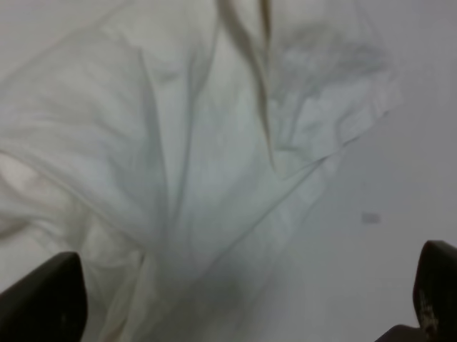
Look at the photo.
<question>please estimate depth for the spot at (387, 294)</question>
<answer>roughly 41.6 cm</answer>
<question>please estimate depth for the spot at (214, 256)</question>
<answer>roughly 30.4 cm</answer>
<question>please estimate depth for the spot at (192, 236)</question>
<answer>roughly 29.5 cm</answer>
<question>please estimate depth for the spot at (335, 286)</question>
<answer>roughly 37.2 cm</answer>
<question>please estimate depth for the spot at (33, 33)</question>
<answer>roughly 25.4 cm</answer>
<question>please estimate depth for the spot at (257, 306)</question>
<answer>roughly 32.0 cm</answer>
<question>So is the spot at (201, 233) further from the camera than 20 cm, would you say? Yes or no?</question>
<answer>yes</answer>
